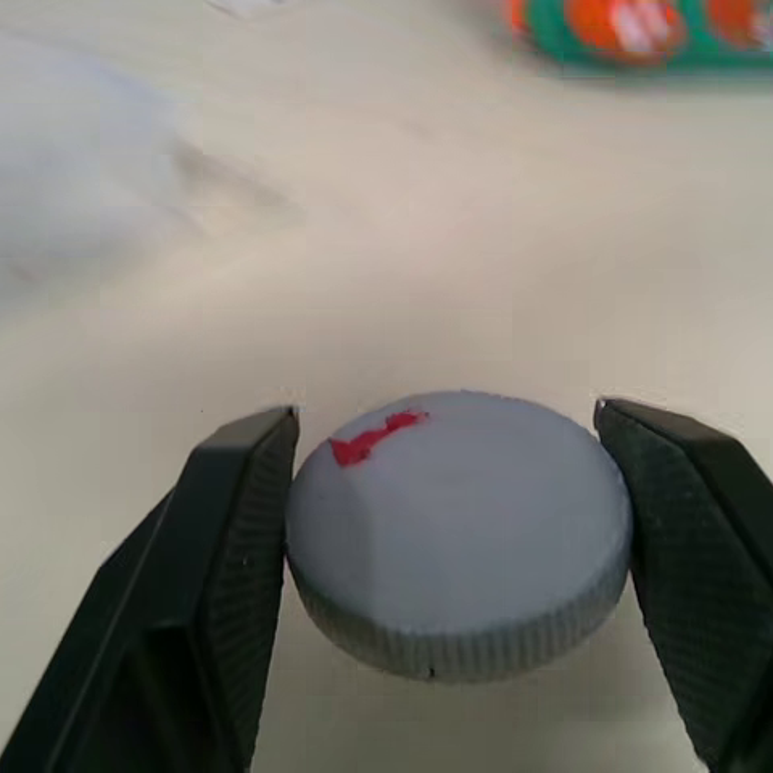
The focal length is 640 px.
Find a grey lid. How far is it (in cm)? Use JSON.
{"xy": [456, 533], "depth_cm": 7.7}
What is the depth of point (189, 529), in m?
0.06
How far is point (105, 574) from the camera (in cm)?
6.4
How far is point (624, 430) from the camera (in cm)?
8.9
